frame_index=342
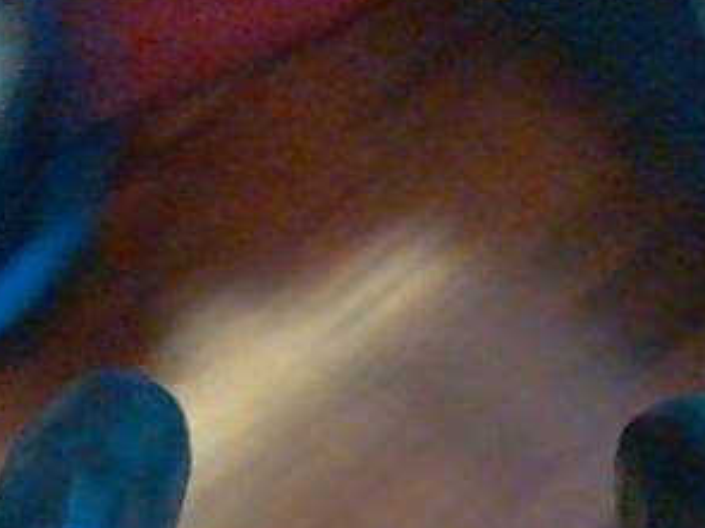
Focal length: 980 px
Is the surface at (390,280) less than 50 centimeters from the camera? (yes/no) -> no
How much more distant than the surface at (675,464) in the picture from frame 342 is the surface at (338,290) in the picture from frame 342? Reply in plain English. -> From the camera, the surface at (338,290) in the picture from frame 342 is more distant than the surface at (675,464) in the picture from frame 342 by 64.1 centimeters.
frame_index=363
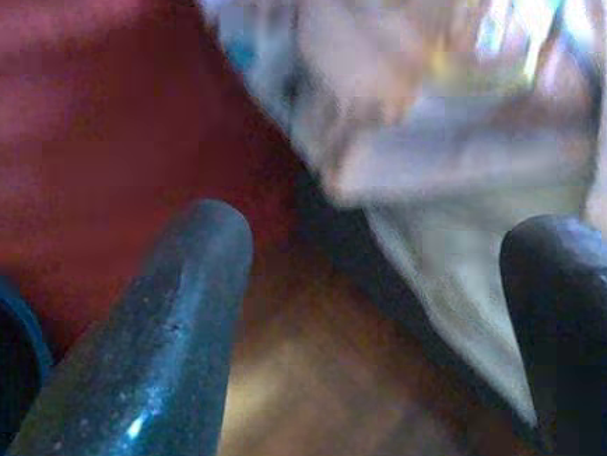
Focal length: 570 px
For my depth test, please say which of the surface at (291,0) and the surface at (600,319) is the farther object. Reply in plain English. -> Ranking the surface at (291,0) and the surface at (600,319) by depth, the farther comes out as the surface at (291,0).
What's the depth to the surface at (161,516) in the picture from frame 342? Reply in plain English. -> From where the picture was taken, the surface at (161,516) in the picture from frame 342 is about 8.6 centimeters away.
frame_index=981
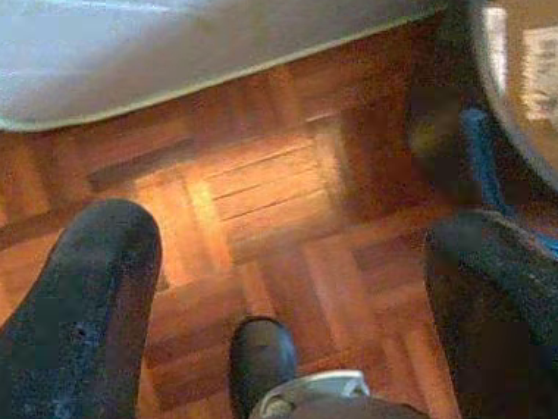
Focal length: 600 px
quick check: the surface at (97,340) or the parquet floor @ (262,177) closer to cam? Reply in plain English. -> Of the surface at (97,340) and the parquet floor @ (262,177), the shallower in depth is the surface at (97,340).
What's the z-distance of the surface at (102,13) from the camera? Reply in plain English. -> The surface at (102,13) sits 37.8 centimeters from the camera.
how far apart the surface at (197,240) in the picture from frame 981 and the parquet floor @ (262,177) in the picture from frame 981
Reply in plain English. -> The segment joining the surface at (197,240) in the picture from frame 981 and the parquet floor @ (262,177) in the picture from frame 981 has a length of 9.8 centimeters.
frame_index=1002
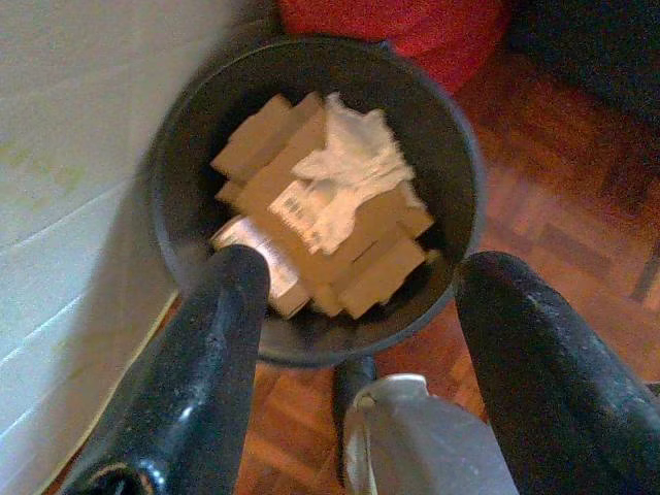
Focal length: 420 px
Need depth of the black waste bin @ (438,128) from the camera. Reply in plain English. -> In camera coordinates, the black waste bin @ (438,128) has a depth of 43.4 centimeters.
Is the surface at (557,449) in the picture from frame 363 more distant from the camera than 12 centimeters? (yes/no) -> no
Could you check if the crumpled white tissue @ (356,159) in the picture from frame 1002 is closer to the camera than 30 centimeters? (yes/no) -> no
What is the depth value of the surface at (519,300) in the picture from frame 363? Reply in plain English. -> The camera depth at the surface at (519,300) in the picture from frame 363 is 9.7 centimeters.
